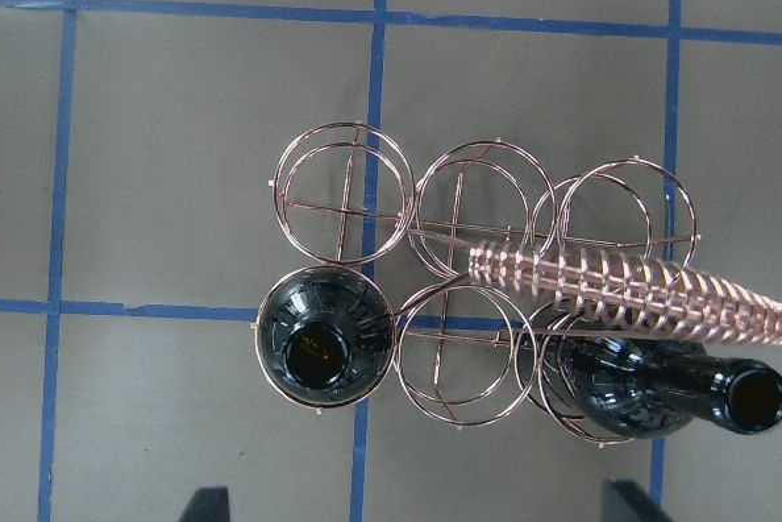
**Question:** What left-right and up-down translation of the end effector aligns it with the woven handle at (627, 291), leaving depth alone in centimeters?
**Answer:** Right 5.6 centimeters / up 5.4 centimeters

